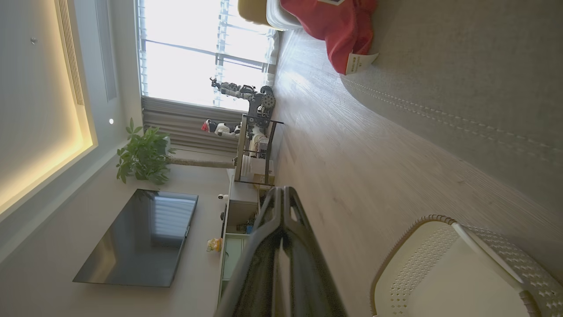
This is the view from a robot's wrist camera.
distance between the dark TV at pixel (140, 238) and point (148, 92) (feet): 9
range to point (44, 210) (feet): 8
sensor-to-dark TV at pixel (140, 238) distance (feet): 8
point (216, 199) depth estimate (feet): 10
